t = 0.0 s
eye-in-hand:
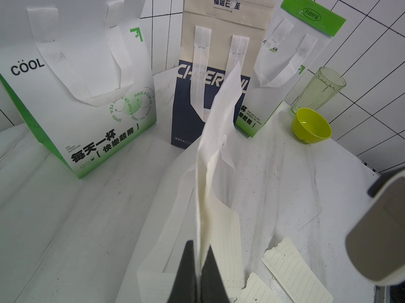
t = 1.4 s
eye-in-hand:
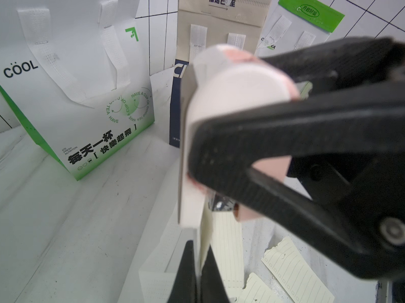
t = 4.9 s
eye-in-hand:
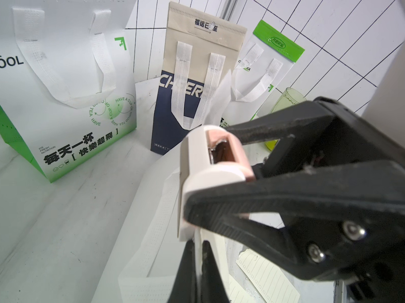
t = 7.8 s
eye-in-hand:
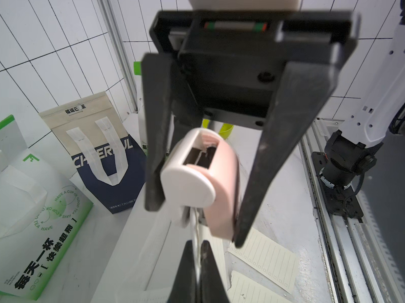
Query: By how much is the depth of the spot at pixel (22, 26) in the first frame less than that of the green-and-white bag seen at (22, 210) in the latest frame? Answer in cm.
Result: 14.1 centimetres
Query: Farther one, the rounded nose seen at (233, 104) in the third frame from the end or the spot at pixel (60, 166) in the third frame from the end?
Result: The spot at pixel (60, 166) in the third frame from the end
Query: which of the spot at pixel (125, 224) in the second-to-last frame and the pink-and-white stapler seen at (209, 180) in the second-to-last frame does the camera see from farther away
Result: The spot at pixel (125, 224) in the second-to-last frame
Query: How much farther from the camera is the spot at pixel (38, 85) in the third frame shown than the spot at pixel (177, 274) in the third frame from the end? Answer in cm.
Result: 13.3 centimetres
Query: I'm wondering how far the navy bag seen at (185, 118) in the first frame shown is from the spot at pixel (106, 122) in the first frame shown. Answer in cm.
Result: 13.9 centimetres
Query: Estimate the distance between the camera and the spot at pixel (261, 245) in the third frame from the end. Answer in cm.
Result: 32.6 centimetres
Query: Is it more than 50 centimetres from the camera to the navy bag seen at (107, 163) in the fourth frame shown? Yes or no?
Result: No
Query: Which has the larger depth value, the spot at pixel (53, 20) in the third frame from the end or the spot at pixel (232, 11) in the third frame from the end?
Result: The spot at pixel (232, 11) in the third frame from the end
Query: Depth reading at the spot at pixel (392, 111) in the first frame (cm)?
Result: 51.2 centimetres
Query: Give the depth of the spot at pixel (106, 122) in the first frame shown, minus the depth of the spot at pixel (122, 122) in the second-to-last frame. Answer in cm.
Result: -6.6 centimetres
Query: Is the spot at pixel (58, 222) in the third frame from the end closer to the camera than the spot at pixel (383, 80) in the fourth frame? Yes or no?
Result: Yes
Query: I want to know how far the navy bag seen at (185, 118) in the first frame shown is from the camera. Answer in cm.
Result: 32.8 centimetres
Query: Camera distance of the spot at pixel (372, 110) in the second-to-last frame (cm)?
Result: 9.6 centimetres
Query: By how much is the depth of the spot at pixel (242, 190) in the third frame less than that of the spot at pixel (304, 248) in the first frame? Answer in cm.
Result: 28.6 centimetres
